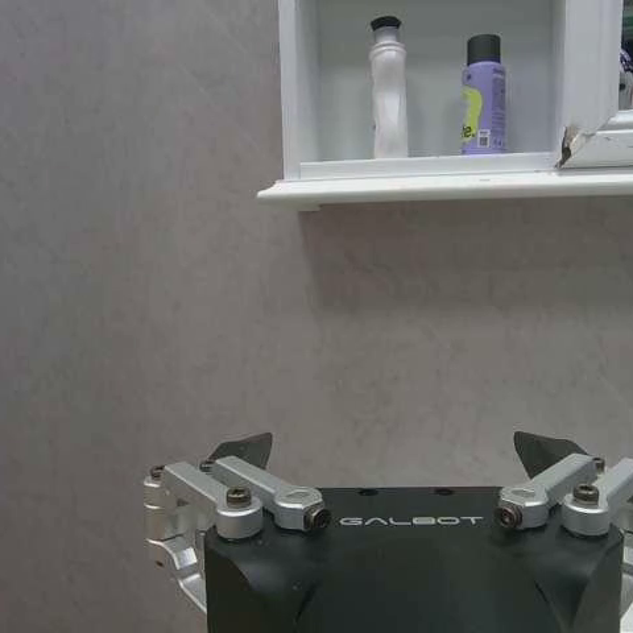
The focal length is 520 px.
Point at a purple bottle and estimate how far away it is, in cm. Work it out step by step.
Location: (484, 78)
Endpoints: (483, 34), (483, 153)
Size in the image = 153 - 34 = 119 px
Actual size ≈ 11.5 cm
Distance = focal length * actual size / size in the image = 520 * 11.5 / 119 = 50.3 cm
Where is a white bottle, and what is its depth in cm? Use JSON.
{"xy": [387, 56], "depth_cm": 52.3}
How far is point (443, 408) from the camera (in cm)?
63.3
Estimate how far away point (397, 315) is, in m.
0.627
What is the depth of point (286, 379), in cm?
66.4
